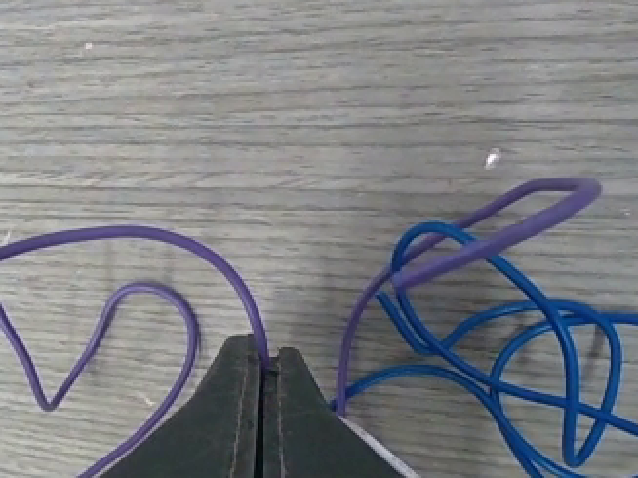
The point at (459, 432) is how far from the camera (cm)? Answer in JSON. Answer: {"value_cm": 15.2}
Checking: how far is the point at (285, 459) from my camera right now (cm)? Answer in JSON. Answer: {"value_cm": 8.7}
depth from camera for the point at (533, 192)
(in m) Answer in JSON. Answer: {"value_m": 0.147}
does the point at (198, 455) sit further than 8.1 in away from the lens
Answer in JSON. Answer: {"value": false}
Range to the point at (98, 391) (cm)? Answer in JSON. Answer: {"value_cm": 17.5}
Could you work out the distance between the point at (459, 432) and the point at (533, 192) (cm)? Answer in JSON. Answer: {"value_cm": 4.9}
